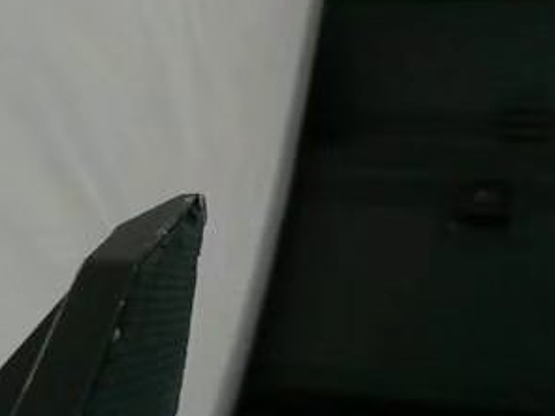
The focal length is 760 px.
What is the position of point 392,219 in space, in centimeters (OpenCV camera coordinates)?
(14.0, 1.3, 92.6)

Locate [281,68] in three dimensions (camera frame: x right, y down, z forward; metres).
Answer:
(0.004, -0.152, 0.829)

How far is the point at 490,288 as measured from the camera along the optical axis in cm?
87.0

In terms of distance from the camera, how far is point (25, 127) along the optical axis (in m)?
0.47

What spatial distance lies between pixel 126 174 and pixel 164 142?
0.06 m

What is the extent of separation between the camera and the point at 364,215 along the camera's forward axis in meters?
0.94

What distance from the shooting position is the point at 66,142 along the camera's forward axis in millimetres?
503

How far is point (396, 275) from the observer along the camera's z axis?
2.943 ft

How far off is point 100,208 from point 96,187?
1.5 centimetres

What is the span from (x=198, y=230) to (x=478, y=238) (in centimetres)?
81.7

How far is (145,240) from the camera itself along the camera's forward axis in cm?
9.6

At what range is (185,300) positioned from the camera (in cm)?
10.9

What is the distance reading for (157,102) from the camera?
1.998ft

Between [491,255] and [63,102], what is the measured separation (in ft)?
1.83

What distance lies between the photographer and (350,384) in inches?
34.04

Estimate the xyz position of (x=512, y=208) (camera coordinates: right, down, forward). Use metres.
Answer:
(0.283, 0.001, 0.898)
